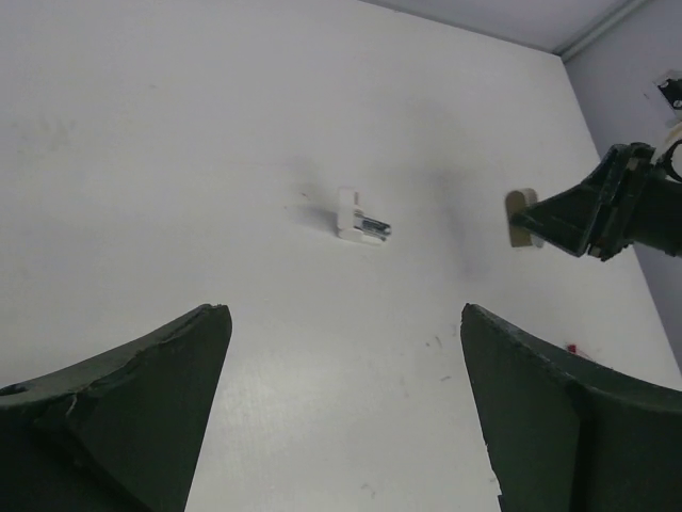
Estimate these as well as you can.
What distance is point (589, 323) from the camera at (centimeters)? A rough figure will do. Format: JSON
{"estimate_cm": 60}
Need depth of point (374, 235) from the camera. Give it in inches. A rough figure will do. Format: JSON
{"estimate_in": 18}
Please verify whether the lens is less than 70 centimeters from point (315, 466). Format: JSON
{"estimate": true}
